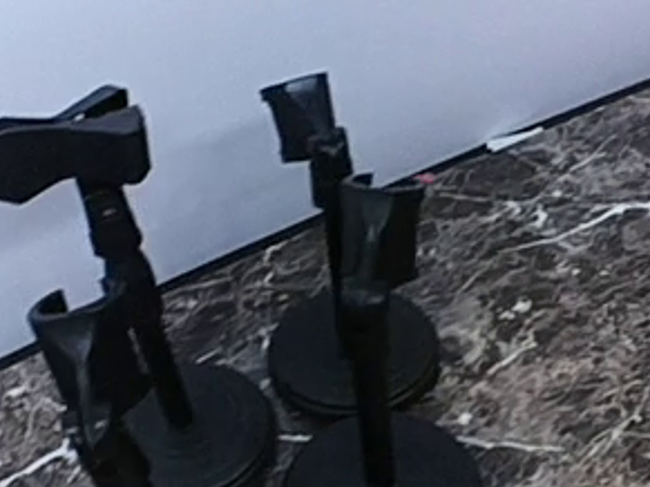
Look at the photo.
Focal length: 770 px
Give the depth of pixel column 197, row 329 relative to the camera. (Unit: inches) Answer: Pixel column 197, row 329 is at a depth of 21.2 in.
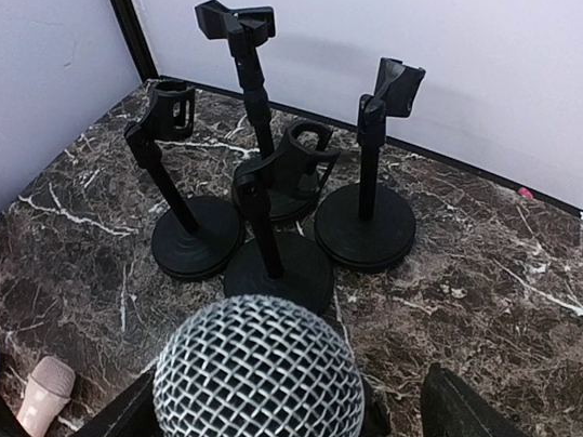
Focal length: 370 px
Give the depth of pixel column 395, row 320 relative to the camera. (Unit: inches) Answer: Pixel column 395, row 320 is at a depth of 13.3 in.
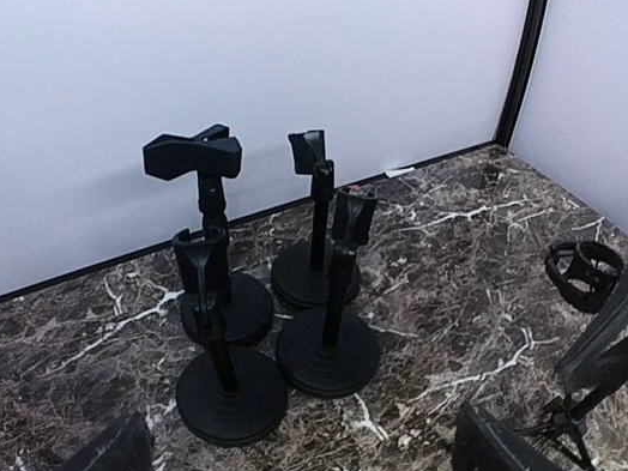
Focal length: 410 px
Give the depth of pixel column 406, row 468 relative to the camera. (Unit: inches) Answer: Pixel column 406, row 468 is at a depth of 13.5 in.
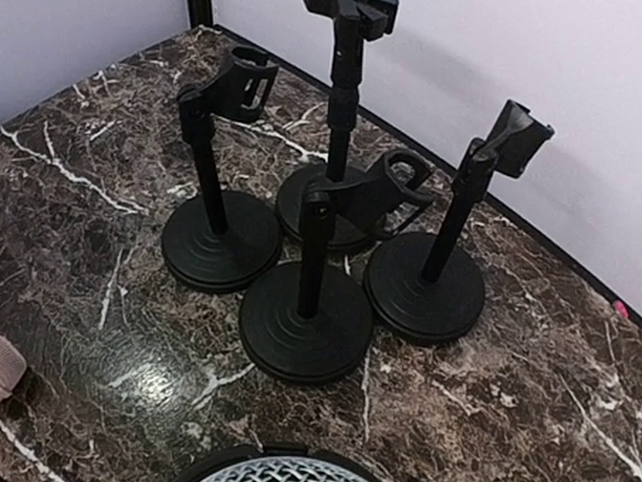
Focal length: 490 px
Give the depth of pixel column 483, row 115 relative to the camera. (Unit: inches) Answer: Pixel column 483, row 115 is at a depth of 19.2 in.
